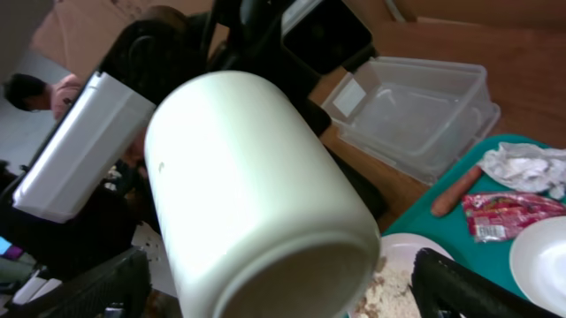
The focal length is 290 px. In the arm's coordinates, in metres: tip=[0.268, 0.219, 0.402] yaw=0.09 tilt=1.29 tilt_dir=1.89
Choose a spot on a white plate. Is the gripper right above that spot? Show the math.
White plate: at (537, 259)
Spot straight below the gripper: (279, 262)
Error right in the image ≈ 0.091 m
Error up in the image ≈ 0.109 m
Image right, in the arm's axes = (cos(yaw), sin(yaw)) = (cos(0.09), sin(0.09)) = (0.996, 0.090)
Image up, in the arm's axes = (-sin(yaw), cos(yaw)) = (-0.090, 0.996)
Move = error right · image right + error up · image up = 0.091 · (0.996, 0.090) + 0.109 · (-0.090, 0.996) = (0.081, 0.117) m
New position = tip + move = (0.268, 0.219) + (0.081, 0.117) = (0.349, 0.336) m
Distance to move = √(0.081² + 0.117²) = 0.142 m
Lined up (within 0.02 m)? 0.142 ≥ 0.02, so no
